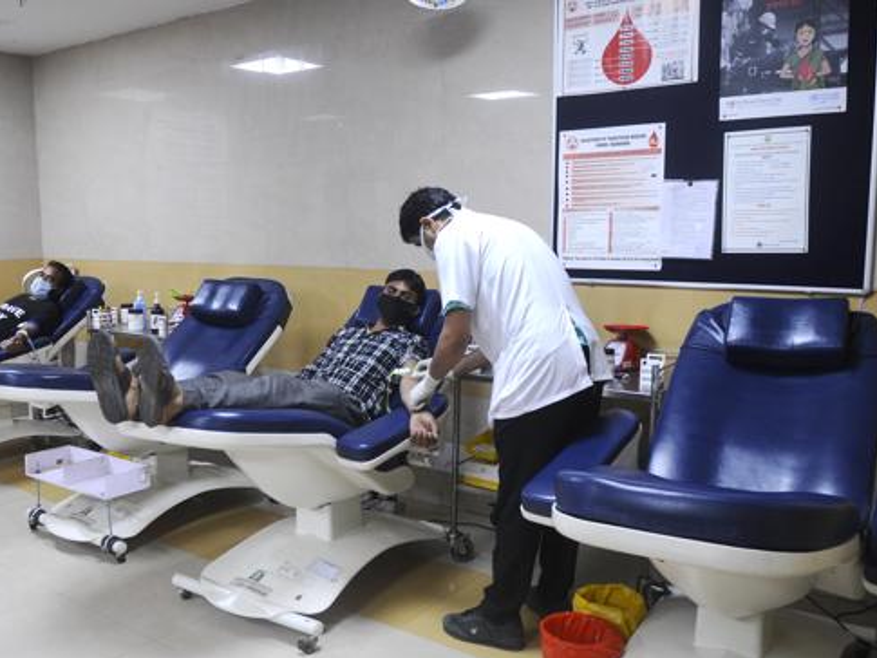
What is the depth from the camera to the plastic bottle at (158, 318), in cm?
423.0
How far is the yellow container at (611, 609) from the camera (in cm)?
236.1
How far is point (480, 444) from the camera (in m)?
3.305
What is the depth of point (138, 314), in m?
4.336
